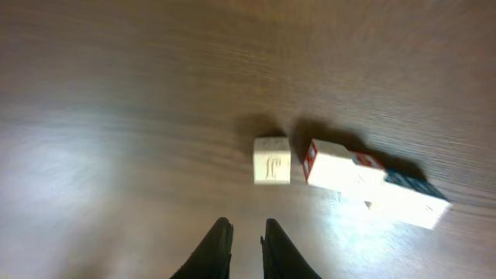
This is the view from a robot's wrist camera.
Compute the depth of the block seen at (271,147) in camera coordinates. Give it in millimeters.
around 214 mm
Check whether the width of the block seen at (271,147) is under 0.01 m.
no
